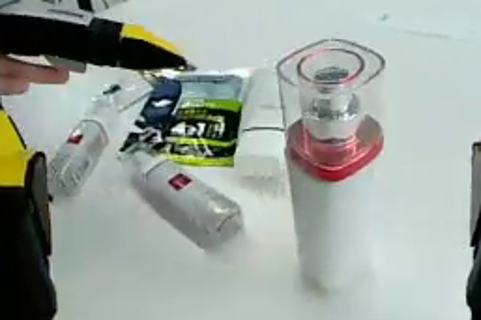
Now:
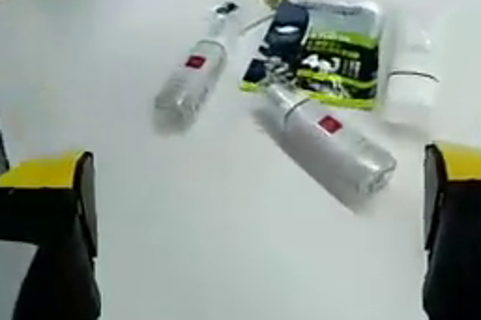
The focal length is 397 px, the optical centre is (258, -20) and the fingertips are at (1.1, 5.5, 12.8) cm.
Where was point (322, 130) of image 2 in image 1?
[171, 187]
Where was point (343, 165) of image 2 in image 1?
[191, 216]
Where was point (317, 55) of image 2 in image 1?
[184, 122]
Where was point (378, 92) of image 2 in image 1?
[237, 149]
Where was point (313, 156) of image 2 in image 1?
[169, 211]
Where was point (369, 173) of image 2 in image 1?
[216, 220]
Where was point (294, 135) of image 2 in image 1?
[153, 194]
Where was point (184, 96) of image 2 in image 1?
[65, 169]
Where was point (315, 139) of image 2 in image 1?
[166, 196]
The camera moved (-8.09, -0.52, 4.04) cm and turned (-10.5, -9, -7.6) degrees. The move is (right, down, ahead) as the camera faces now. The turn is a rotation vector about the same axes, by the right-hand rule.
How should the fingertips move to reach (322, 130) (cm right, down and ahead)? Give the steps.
Same point in image 1: (171, 187)
Lens distortion: too large to triangulate
Estimated depth ≈ 25.4 cm
Right of the camera ≈ 4.4 cm
Down from the camera ≈ 10.2 cm
Offset = (right, down, depth) − fingertips = (4.4, 10.2, 25.4) − (1.1, 5.5, 12.8) = (3.3, 4.7, 12.6) cm
Between the fingers? no
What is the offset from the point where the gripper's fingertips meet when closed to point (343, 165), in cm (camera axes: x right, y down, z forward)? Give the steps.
Same point in image 1: (191, 216)
Lens distortion: too large to triangulate
Estimated depth ≈ 23.3 cm
Right of the camera ≈ 5.5 cm
Down from the camera ≈ 12.0 cm
Offset = (right, down, depth) − fingertips = (5.5, 12.0, 23.3) − (1.1, 5.5, 12.8) = (4.4, 6.5, 10.5) cm
Between the fingers? no
